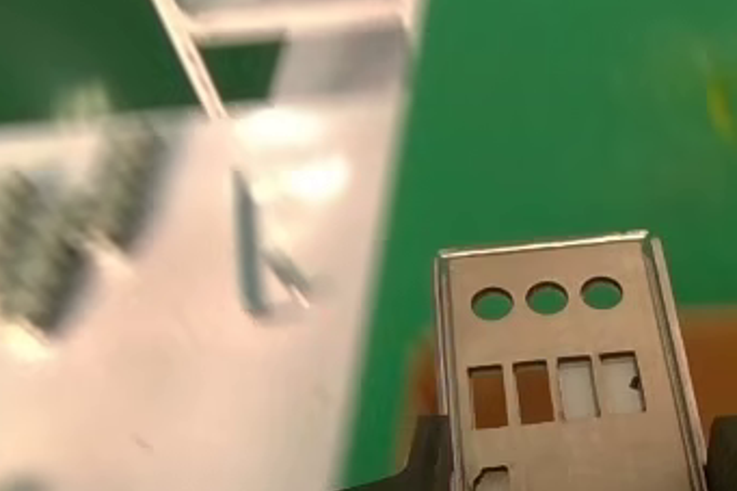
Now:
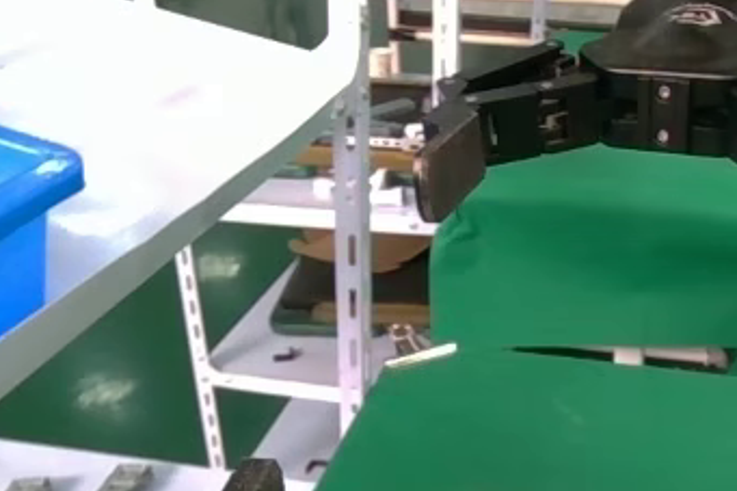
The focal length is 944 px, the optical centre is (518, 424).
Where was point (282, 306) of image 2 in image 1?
out of view
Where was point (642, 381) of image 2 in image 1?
out of view
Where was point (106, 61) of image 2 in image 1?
out of view
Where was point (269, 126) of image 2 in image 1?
out of view
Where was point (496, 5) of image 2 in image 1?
out of view
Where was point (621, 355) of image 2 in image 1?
out of view
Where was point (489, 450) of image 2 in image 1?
out of view
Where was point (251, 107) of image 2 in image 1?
out of view
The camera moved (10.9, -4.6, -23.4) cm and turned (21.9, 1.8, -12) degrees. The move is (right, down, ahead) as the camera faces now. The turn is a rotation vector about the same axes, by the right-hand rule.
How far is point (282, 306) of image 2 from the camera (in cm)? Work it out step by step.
In image 1: out of view, so can't triangulate
Estimated depth ≈ 203.7 cm
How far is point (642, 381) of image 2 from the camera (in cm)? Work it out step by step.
In image 1: out of view, so can't triangulate
Estimated depth ≈ 92.3 cm
